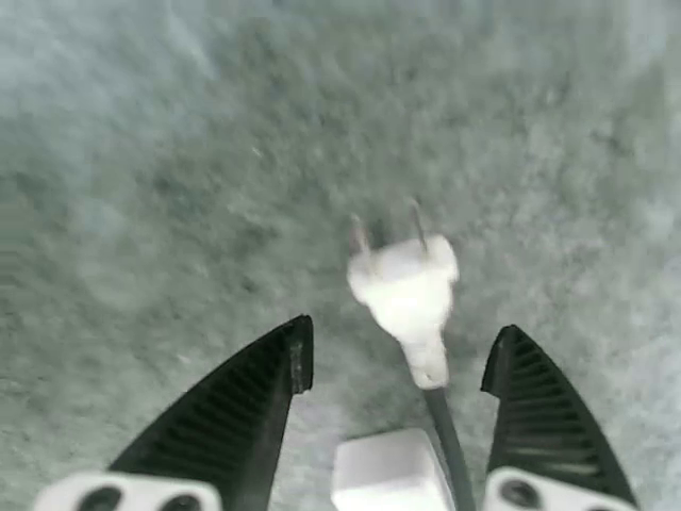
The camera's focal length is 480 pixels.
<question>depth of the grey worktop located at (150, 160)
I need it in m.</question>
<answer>0.11 m</answer>
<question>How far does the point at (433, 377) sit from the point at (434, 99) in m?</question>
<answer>0.07 m</answer>
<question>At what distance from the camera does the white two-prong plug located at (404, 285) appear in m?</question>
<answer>0.11 m</answer>
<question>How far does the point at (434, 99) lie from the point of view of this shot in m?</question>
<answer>0.10 m</answer>
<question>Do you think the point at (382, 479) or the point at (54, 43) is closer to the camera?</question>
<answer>the point at (54, 43)</answer>
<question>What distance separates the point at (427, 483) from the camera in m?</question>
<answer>0.13 m</answer>
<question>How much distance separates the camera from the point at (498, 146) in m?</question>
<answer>0.10 m</answer>
